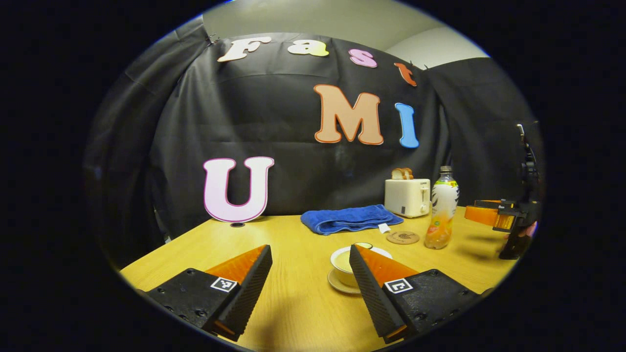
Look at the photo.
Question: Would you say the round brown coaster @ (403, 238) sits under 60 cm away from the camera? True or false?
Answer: true

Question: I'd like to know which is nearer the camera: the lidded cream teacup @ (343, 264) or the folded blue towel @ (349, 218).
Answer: Going with the lidded cream teacup.

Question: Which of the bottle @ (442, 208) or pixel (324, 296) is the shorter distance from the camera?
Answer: Pixel (324, 296) is in front.

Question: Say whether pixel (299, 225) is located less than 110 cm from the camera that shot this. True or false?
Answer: true

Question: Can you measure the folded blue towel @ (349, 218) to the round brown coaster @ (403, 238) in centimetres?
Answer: It comes to 20.9 cm.

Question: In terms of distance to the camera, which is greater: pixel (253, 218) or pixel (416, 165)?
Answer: It's pixel (416, 165).

